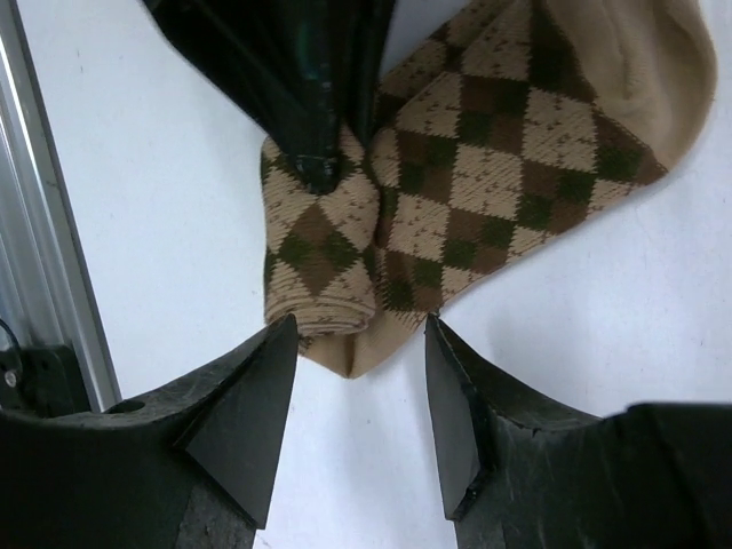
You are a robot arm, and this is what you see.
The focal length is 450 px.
Question: how far is the spot at pixel 96,305 from the spot at pixel 175,140 in real life
Answer: 11.6 cm

Question: What is the depth value of the spot at pixel 175,140?
Answer: 22.1 cm

Question: What distance is the spot at pixel 419,424 from the camera at?
Answer: 20.7 cm

Question: From the camera's point of view, which is nearer: the spot at pixel 253,269 or the spot at pixel 384,88?
Answer: The spot at pixel 384,88

Question: which one is more distant the spot at pixel 96,305 or the spot at pixel 324,316
Answer: The spot at pixel 96,305

Question: Range to the spot at pixel 591,264?
Answer: 16.9 cm

